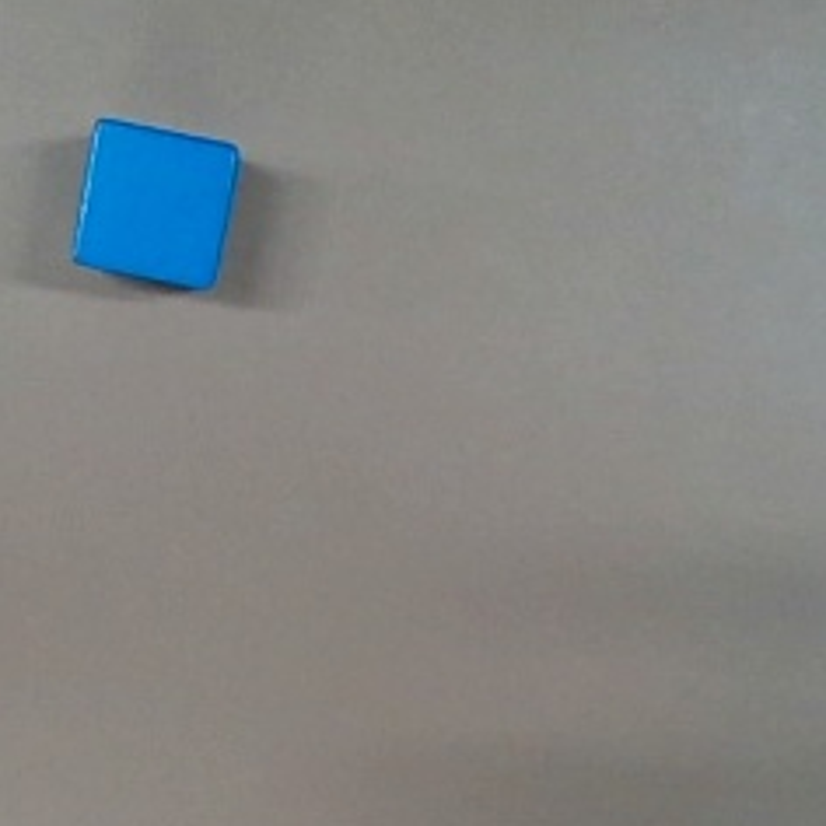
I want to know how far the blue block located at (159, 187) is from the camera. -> 454 millimetres
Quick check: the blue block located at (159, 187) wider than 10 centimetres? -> no
